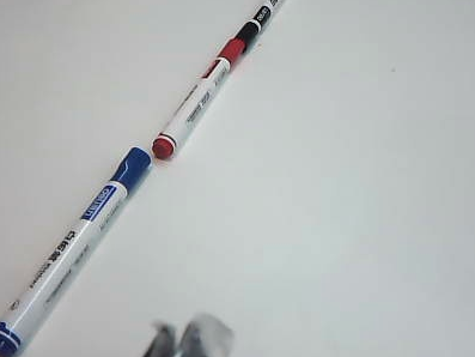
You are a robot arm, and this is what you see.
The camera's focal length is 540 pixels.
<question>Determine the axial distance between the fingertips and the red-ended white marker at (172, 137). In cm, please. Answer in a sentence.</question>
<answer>The approach depth from the fingertips to the red-ended white marker at (172, 137) is about 24.8cm.</answer>
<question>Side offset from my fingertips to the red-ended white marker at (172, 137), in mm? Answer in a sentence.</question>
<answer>To line the gripper up with the red-ended white marker at (172, 137), it needs to move 37mm to the left.</answer>
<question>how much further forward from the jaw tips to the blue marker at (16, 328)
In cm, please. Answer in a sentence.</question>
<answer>Counting only the direction the gripper points, the blue marker at (16, 328) is ahead of the jaw tips by 11.0cm.</answer>
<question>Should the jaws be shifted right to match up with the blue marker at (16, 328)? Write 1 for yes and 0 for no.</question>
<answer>0</answer>
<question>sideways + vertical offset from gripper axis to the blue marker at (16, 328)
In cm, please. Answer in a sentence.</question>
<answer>To center the blue marker at (16, 328) on the tool axis, the gripper moves 9.9cm to the left and 14.5cm down.</answer>
